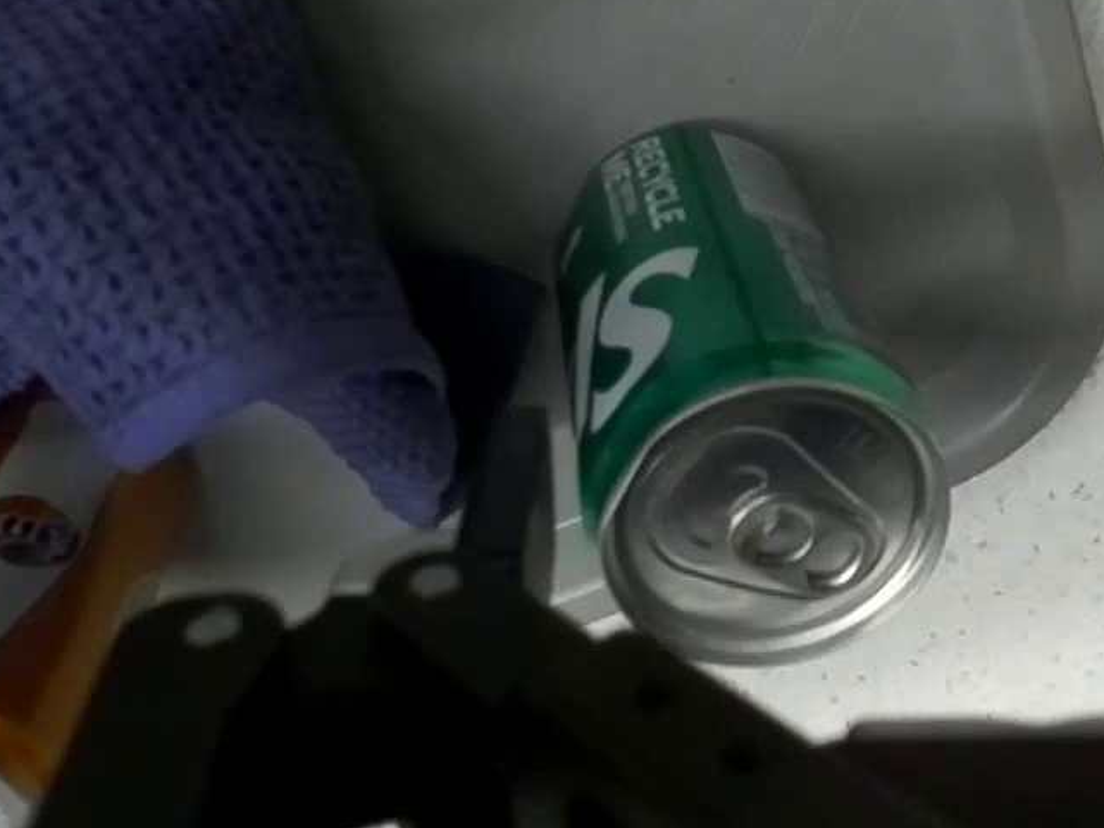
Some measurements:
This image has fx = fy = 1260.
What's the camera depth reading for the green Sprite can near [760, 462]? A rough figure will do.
19 centimeters.

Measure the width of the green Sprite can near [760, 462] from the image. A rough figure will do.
About 5 centimeters across.

